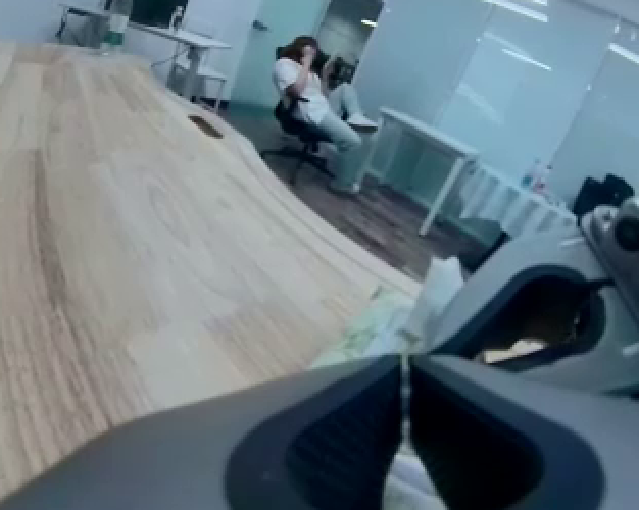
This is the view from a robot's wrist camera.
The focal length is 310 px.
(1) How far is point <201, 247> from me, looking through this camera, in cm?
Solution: Somewhere near 29.7 cm.
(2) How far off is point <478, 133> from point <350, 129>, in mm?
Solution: It comes to 1243 mm.
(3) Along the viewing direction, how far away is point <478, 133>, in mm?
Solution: About 2402 mm from the camera.
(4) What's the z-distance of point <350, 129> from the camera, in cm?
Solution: 222.3 cm.
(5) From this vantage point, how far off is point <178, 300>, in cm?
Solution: I'd estimate 24.0 cm.
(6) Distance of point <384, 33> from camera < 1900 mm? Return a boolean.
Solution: false
